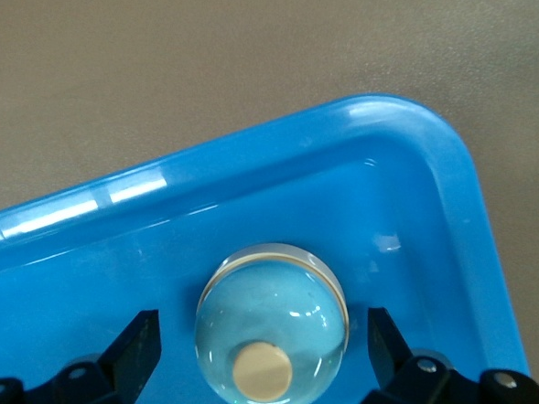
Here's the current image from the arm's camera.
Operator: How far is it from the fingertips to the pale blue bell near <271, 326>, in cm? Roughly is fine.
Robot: I'd put it at 4 centimetres.
